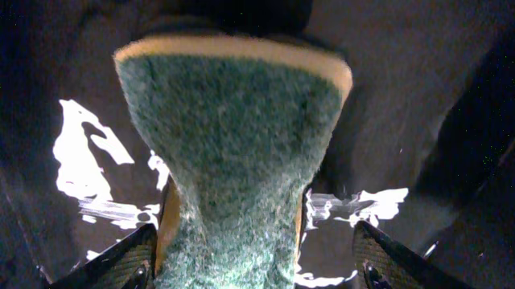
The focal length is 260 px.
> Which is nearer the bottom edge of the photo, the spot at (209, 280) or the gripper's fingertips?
the spot at (209, 280)
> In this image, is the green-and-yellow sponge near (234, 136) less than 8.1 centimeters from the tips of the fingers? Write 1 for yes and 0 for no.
1
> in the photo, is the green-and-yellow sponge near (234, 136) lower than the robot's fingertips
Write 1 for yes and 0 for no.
0
